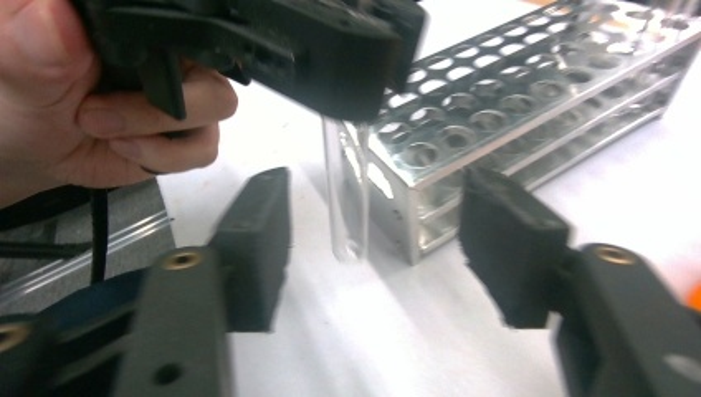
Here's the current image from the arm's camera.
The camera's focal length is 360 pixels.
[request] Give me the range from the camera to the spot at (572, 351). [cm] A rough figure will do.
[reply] approximately 7 cm
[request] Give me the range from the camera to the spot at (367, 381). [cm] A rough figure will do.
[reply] approximately 19 cm
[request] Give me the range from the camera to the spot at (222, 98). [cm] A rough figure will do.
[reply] approximately 16 cm
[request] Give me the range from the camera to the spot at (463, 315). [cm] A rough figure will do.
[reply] approximately 20 cm
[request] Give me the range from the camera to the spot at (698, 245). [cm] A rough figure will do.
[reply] approximately 21 cm
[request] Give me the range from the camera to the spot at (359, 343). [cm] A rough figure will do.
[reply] approximately 20 cm
